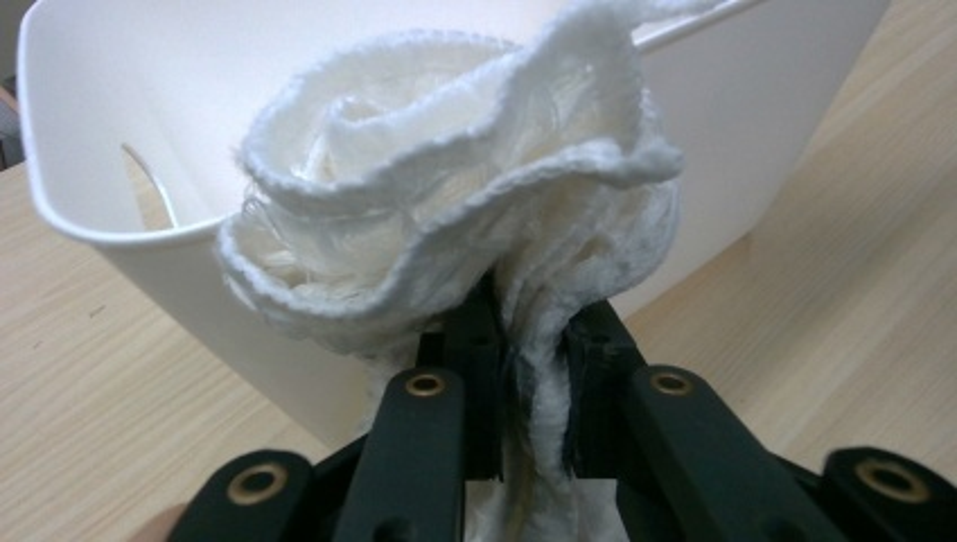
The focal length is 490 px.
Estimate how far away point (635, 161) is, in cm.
7.9
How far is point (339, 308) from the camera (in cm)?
8.7
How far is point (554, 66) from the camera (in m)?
0.081
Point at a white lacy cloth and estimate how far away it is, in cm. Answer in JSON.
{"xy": [459, 154], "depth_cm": 8.4}
